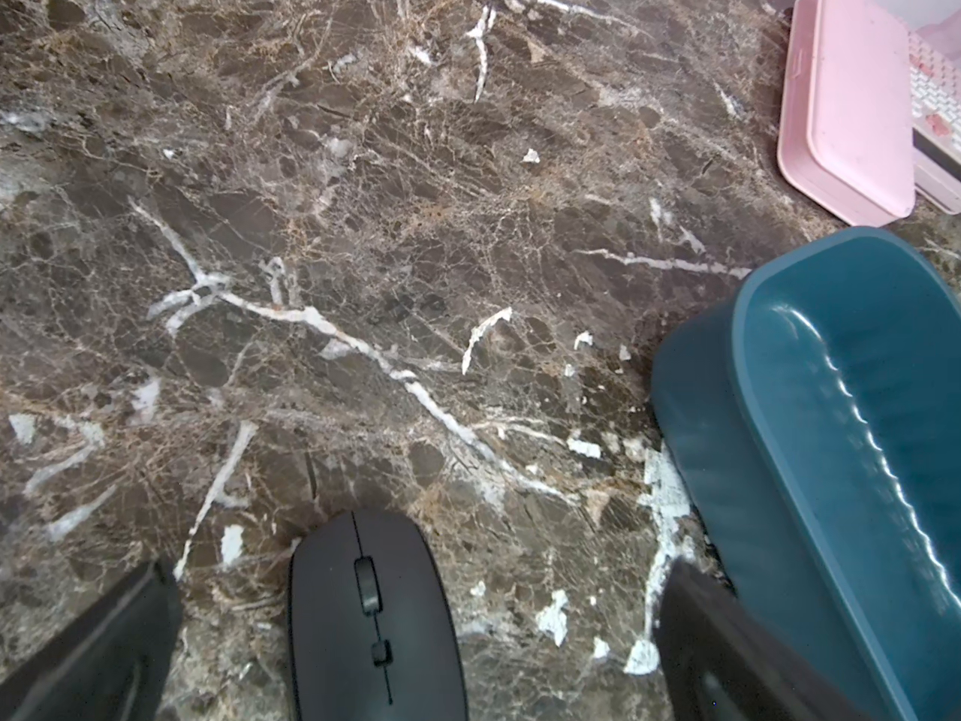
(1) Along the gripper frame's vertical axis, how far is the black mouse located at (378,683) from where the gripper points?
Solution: down 0.088 m
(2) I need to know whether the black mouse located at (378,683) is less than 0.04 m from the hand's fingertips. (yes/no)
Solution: no
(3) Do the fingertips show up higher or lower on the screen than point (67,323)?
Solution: lower
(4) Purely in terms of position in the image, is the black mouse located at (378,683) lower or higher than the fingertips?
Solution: lower
